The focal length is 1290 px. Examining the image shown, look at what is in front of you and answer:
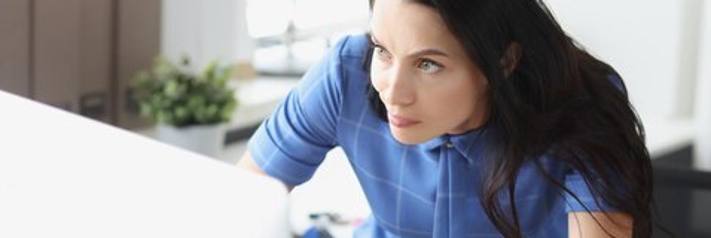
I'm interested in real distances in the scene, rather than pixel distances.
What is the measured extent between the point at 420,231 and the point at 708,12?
1661 mm

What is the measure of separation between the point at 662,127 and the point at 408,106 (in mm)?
1969

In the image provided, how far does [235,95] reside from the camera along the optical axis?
2698 mm

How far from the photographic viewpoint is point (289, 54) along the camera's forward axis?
118 inches

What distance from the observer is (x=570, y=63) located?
119 centimetres

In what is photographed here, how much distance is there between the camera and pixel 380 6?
111 cm

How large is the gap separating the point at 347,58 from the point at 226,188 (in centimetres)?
71

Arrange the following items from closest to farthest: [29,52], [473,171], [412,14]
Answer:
[412,14]
[473,171]
[29,52]

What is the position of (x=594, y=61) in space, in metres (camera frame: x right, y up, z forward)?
(0.23, 0.06, 1.26)

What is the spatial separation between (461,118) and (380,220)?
27cm

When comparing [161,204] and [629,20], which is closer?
[161,204]

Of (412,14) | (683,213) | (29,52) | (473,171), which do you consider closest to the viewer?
(412,14)

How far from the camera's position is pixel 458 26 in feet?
3.54

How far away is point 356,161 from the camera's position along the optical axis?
4.58 ft

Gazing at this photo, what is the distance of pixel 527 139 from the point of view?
1202 millimetres

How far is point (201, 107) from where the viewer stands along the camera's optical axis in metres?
2.46

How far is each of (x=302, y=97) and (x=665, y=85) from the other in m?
1.82

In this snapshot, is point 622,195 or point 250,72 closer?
point 622,195

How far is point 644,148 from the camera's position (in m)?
1.24

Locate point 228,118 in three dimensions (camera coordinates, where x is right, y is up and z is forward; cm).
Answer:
(-25, 0, 252)

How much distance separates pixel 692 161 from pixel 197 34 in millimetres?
1176

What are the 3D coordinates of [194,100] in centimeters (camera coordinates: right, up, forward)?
(-31, 4, 246)

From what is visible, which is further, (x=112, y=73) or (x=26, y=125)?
(x=112, y=73)
